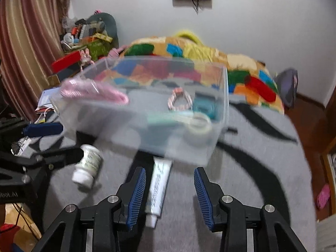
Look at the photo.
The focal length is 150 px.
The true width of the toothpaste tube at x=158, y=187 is 17mm.
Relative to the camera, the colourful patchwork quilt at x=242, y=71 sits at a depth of 604mm.
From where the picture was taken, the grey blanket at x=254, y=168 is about 163mm away.
